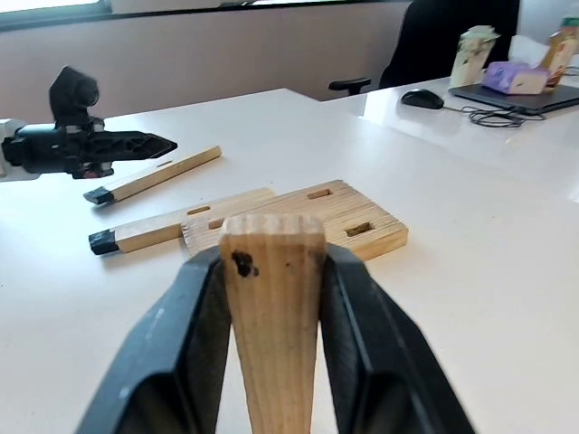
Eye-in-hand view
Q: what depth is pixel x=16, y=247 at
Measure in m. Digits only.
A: 0.343
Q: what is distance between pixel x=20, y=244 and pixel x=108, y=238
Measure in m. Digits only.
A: 0.134
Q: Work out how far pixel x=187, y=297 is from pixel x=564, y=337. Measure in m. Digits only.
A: 0.315
